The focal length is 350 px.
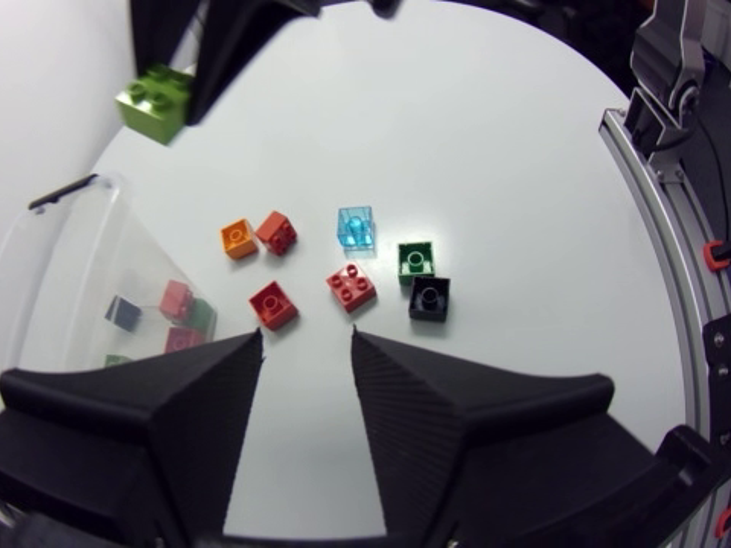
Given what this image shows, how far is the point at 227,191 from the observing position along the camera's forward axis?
0.400 meters

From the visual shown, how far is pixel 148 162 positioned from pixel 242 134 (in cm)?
18.6

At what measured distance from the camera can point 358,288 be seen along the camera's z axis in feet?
0.966

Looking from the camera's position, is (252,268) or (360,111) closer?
(252,268)

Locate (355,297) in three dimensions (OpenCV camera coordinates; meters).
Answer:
(-0.008, 0.020, 0.292)

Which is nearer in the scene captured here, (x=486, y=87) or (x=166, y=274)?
(x=166, y=274)

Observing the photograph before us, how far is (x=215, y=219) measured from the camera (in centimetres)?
38.1

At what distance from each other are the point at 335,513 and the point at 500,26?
75.5 centimetres

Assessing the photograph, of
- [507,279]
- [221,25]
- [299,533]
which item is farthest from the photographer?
[507,279]

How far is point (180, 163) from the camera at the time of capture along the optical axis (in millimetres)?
449

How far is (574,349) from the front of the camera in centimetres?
25.7

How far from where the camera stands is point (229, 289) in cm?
33.6

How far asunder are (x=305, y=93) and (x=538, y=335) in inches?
17.75

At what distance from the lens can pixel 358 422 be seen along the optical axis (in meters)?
0.263

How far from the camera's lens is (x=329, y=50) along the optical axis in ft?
1.716

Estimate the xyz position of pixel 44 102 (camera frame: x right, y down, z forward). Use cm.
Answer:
(-60.0, -32.5, 38.1)

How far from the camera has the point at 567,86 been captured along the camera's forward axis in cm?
39.8

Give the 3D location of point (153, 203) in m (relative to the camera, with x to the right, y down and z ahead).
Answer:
(-0.303, -0.100, 0.421)

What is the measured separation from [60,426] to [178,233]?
408mm

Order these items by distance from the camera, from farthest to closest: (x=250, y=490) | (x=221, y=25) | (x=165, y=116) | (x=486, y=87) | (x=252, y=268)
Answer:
(x=486, y=87) > (x=252, y=268) > (x=250, y=490) > (x=165, y=116) > (x=221, y=25)

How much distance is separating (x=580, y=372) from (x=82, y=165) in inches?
34.14

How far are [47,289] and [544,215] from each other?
0.510 meters

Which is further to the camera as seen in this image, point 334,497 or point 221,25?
point 334,497
